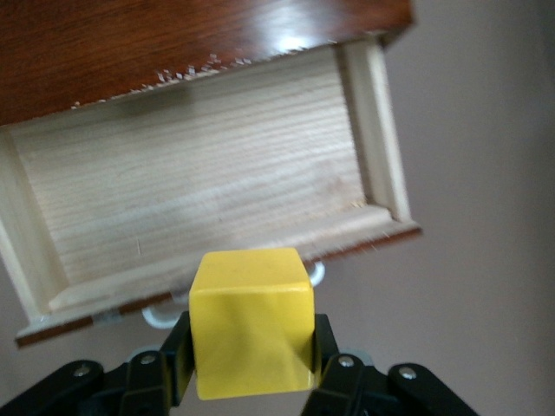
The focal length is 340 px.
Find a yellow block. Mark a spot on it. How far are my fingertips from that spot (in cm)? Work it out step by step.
Where the fingertips would meet: pixel (257, 331), depth ≈ 16.4 cm
Yellow block: pixel (251, 298), depth ≈ 13.8 cm
Ahead = object depth − fingertip depth = 13.8 − 16.4 = -2.6 cm
Right of the fingertips ≈ -0.1 cm
Down from the fingertips ≈ -2.3 cm
Straight-line distance = √(ahead² + right² + down²) = √((-2.6)² + (-0.1)² + (-2.3)²) = 3.5 cm
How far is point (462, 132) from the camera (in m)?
0.46
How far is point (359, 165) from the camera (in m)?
0.34
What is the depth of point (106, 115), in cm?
30.3
